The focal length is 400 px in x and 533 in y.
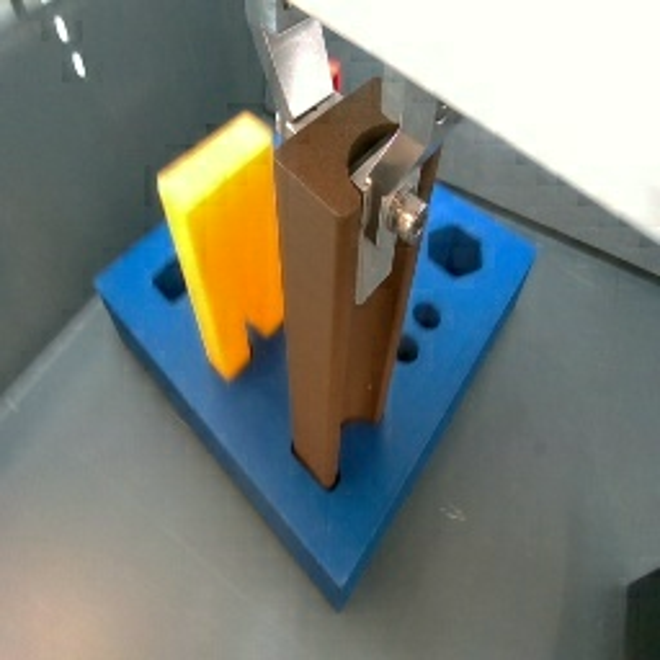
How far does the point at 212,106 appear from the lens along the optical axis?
1.325ft

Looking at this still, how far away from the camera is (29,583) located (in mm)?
237

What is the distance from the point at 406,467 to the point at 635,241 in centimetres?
28.4

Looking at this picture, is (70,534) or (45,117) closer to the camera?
(70,534)

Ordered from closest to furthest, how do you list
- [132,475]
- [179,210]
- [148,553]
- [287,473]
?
[179,210]
[287,473]
[148,553]
[132,475]

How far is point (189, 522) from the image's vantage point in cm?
25.3

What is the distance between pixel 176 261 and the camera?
29.9cm

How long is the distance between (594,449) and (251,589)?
23.8cm

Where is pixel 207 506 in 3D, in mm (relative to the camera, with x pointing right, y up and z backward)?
(-74, -85, -258)

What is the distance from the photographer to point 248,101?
44.3cm

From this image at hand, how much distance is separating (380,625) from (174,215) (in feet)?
0.64

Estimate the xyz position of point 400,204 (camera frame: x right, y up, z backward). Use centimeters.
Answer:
(2.1, 2.5, -10.9)

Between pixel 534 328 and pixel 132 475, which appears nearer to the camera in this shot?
pixel 132 475

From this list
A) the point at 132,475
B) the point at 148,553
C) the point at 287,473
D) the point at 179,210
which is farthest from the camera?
the point at 132,475

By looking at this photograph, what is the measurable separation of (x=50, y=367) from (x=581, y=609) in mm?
381

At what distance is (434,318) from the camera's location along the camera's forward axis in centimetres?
27.2

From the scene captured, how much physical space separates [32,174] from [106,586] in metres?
0.22

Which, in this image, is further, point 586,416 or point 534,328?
point 534,328

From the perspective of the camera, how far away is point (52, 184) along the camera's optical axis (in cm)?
29.4

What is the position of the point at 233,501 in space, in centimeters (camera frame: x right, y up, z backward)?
(-5.8, -8.3, -25.9)

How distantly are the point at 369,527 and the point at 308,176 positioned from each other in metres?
0.15

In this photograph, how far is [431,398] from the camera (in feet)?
0.78

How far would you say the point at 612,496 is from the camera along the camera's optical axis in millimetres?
259
